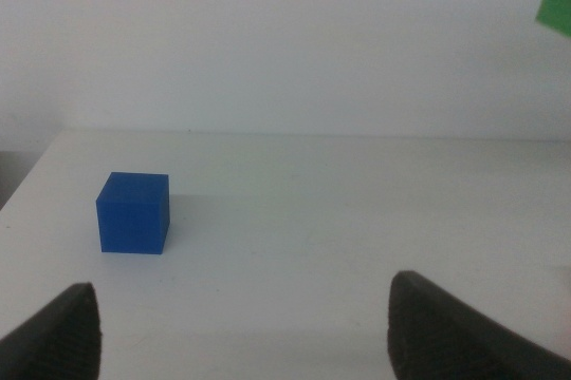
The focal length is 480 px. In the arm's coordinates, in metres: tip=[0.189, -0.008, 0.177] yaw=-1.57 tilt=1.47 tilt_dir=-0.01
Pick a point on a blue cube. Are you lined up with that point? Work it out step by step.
Blue cube: at (132, 214)
Going straight down, the gripper lands: below the image
Error right in the image: about -0.080 m
Error up in the image: about 0.245 m
Image right, in the arm's axes = (cos(yaw), sin(yaw)) = (cos(-1.57), sin(-1.57)) = (0.001, -1.000)
Image up, in the arm's axes = (-sin(yaw), cos(yaw)) = (1.000, 0.001)
Move = error right * image right + error up * image up = -0.080 * (0.001, -1.000) + 0.245 * (1.000, 0.001) = (0.245, 0.080) m
Goal = tip + move = (0.189, -0.008) + (0.245, 0.080) = (0.434, 0.072) m
Distance to move = sqrt(0.245^2 + 0.080^2) = 0.258 m
Lined up (within 0.02 m)? 0.258 >= 0.02, so no
